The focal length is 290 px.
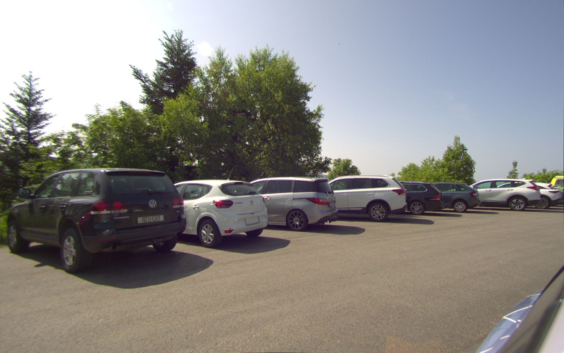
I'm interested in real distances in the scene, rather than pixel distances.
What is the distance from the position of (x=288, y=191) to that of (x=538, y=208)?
1593 cm

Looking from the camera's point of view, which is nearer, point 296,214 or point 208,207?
point 208,207

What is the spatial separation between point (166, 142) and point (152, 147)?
3.75ft

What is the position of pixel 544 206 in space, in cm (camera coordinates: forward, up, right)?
(1636, -179, 1496)

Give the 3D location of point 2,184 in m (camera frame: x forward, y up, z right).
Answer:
(14.01, -0.51, -13.25)

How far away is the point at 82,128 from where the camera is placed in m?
11.9

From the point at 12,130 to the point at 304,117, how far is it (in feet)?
49.0

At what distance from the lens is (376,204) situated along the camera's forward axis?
1064cm

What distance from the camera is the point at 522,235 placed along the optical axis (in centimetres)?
776

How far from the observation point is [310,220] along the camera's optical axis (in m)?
8.43

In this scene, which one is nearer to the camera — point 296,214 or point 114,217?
point 114,217

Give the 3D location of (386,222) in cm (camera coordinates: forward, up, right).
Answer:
(1010, -165, 374)

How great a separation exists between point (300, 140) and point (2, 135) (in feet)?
49.1

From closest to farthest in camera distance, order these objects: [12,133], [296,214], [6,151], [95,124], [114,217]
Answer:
1. [114,217]
2. [296,214]
3. [95,124]
4. [6,151]
5. [12,133]

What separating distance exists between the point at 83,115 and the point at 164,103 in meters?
2.86

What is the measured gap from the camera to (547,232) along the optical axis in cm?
834

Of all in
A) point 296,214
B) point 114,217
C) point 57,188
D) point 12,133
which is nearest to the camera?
point 114,217

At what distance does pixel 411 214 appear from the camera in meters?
12.7

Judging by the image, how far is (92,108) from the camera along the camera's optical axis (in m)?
11.4

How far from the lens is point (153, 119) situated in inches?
501

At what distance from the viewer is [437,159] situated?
25068mm

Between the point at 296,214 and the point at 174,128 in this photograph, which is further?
the point at 174,128

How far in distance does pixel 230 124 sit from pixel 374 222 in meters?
8.43
